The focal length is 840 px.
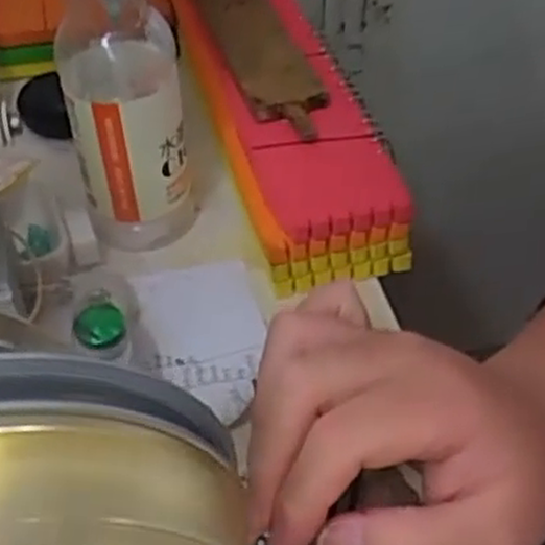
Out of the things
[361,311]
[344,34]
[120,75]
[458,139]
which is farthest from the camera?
[458,139]

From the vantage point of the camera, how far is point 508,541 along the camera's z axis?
0.309 metres

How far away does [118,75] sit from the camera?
1.354 ft

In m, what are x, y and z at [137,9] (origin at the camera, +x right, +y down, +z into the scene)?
(-0.067, -0.130, 0.405)

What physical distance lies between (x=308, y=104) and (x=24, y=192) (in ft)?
0.580

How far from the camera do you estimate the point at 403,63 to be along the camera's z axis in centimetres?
77.3

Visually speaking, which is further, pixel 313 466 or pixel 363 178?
pixel 363 178

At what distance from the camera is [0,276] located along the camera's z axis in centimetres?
38.0

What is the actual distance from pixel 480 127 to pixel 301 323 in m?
0.611

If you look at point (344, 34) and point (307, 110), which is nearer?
point (307, 110)

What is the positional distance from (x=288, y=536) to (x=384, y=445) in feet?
0.149

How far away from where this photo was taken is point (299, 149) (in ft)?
1.548

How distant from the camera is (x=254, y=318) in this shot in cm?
44.8

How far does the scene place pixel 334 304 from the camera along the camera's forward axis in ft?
1.172

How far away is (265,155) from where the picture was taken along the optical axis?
477 millimetres

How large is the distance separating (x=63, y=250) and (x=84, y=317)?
0.078 meters

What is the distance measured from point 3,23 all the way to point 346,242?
0.359 meters

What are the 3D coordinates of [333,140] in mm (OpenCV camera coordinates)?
(35, -76, 478)

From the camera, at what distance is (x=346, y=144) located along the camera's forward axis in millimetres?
477

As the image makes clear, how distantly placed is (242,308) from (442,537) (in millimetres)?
186

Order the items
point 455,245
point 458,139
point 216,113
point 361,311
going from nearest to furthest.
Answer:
point 361,311, point 216,113, point 458,139, point 455,245

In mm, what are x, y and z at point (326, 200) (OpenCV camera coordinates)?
(28, -38, 441)

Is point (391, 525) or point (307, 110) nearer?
point (391, 525)
